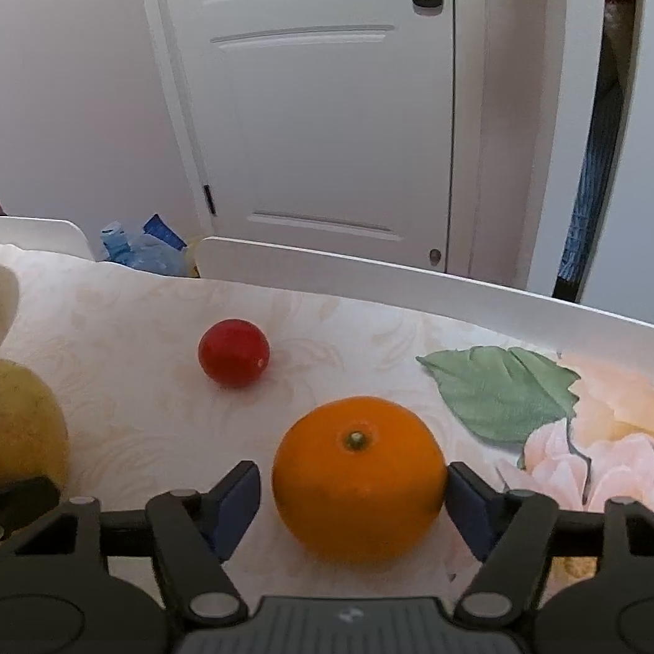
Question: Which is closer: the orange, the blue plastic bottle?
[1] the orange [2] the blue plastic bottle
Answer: 1

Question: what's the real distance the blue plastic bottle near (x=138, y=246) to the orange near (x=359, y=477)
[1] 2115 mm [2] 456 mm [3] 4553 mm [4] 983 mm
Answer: 4

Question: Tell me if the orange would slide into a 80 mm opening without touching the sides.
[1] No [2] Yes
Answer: 2

